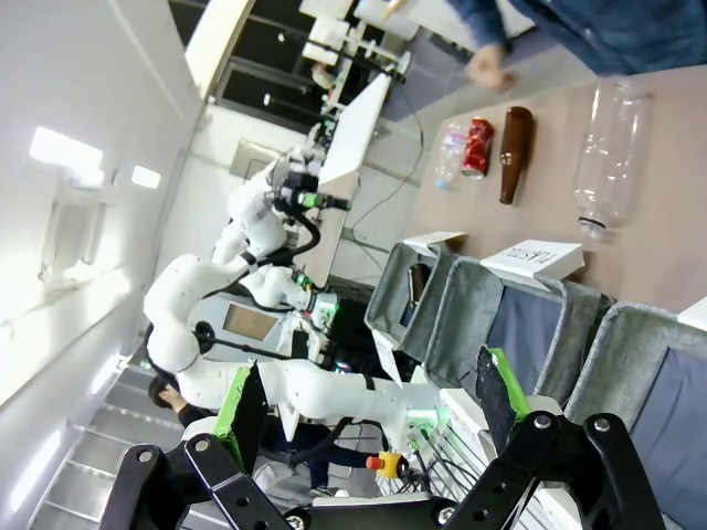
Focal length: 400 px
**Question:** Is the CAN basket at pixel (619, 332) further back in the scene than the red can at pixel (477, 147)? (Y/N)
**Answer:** N

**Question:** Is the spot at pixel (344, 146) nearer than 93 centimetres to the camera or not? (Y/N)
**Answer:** N

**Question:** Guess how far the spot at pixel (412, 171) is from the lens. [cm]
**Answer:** About 246.9 centimetres from the camera.

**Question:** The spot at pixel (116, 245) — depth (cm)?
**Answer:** About 372.6 centimetres.

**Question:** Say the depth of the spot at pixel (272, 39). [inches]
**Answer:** Close to 186.3 inches.

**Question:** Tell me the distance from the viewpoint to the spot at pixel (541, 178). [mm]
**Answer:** Estimated at 646 millimetres.

